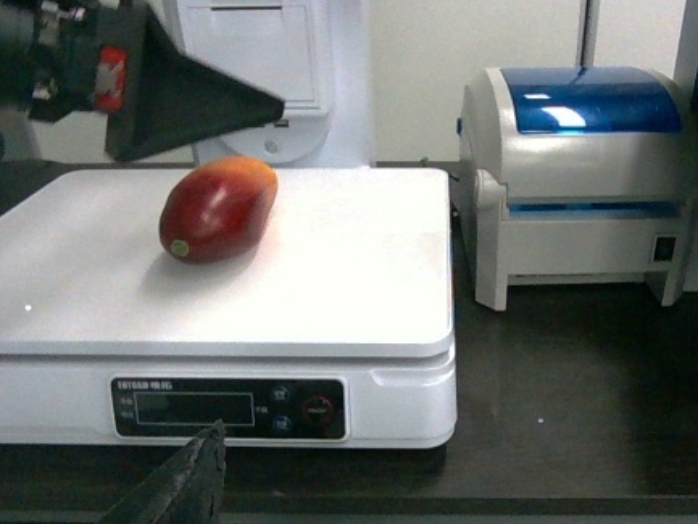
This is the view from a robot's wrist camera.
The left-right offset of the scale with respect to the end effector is 219 mm to the left.
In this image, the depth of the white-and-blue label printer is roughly 481 mm.
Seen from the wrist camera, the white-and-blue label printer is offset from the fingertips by 103 mm to the right.
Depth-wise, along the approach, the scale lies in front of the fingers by 229 mm.
